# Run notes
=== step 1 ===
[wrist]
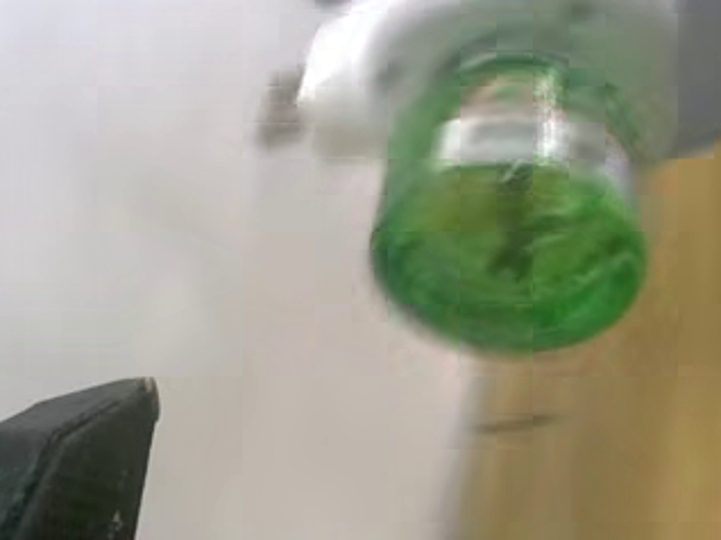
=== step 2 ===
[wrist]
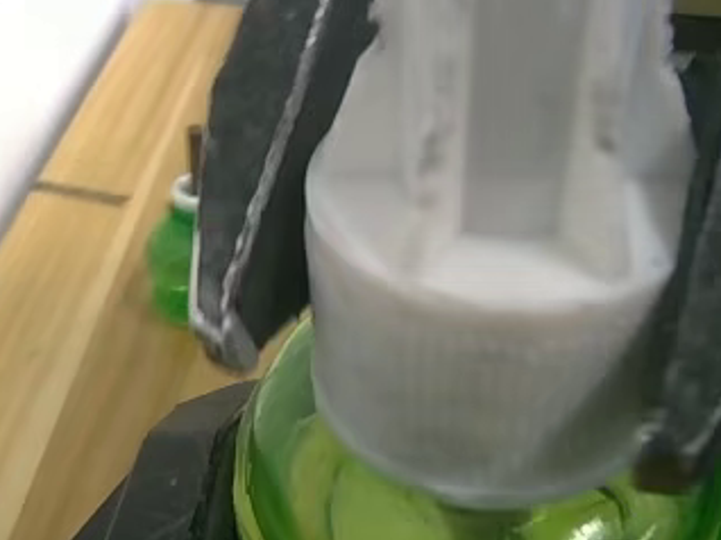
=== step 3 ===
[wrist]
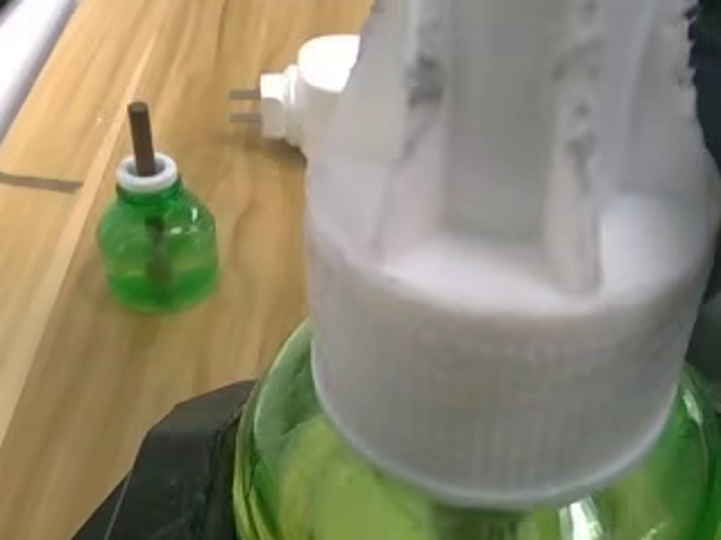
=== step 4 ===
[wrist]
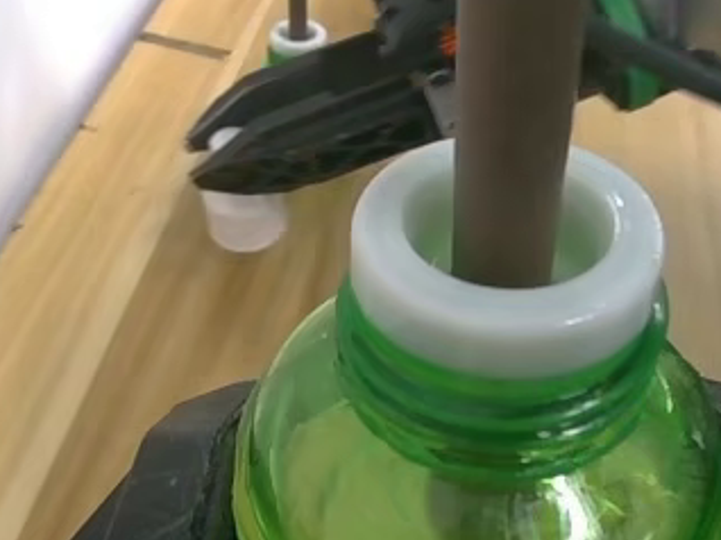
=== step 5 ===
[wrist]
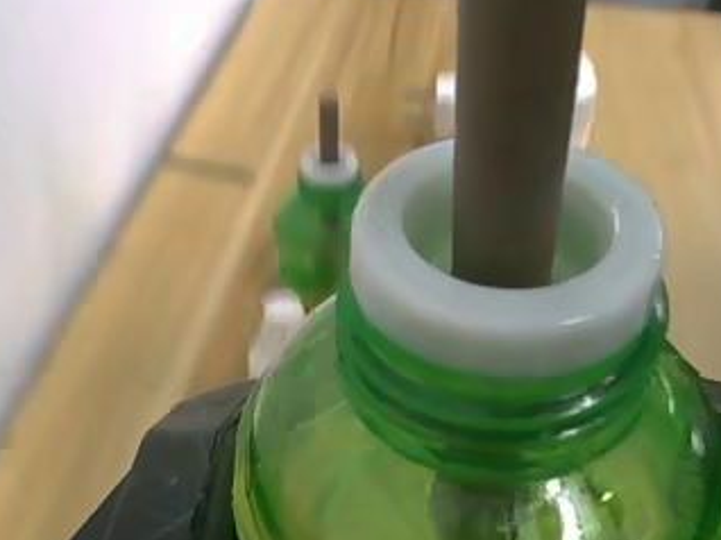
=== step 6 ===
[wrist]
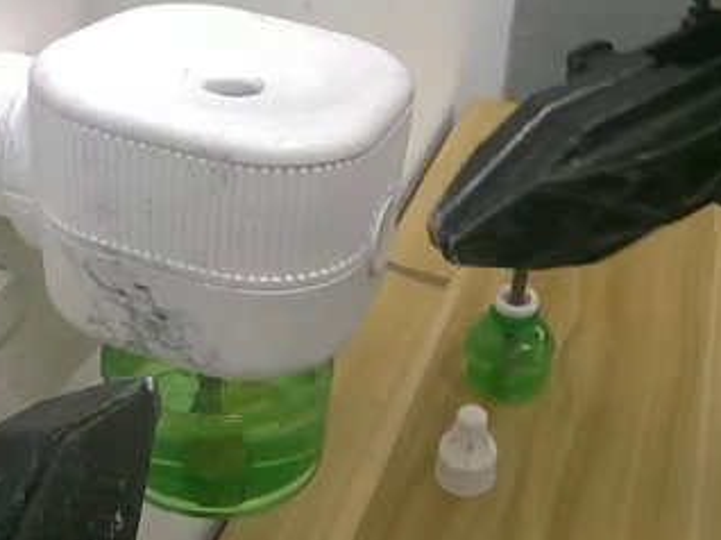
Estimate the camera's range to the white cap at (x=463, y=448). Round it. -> 0.38 meters
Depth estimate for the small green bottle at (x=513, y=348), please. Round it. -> 0.42 meters
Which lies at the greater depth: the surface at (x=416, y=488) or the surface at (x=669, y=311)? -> The surface at (x=669, y=311)
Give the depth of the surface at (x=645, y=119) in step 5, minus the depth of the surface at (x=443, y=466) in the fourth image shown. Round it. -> 0.39 meters
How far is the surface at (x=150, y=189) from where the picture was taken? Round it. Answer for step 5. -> 0.40 meters
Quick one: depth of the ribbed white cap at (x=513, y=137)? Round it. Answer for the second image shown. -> 0.05 meters
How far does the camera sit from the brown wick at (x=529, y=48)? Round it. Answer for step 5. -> 0.06 meters
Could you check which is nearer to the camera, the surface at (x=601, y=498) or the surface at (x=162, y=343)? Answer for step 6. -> The surface at (x=162, y=343)
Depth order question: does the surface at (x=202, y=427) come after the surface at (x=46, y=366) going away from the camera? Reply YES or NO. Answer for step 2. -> NO
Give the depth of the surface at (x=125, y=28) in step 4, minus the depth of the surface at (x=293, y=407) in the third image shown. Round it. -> 0.35 meters
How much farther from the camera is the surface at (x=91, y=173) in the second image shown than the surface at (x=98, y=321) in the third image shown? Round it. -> 0.08 meters
